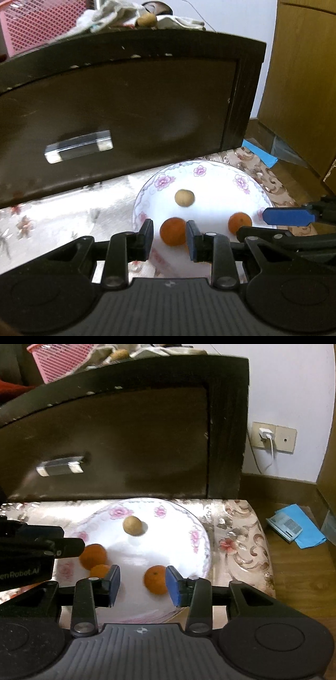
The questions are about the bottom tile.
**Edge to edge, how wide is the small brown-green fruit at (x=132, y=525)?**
A grasp on the small brown-green fruit at (x=132, y=525) requires a jaw opening of about 2.5 cm.

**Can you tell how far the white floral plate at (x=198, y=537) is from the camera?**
The depth of the white floral plate at (x=198, y=537) is 21.7 cm.

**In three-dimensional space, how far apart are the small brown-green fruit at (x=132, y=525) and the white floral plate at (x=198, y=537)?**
The vector from the small brown-green fruit at (x=132, y=525) to the white floral plate at (x=198, y=537) has a length of 8.5 cm.

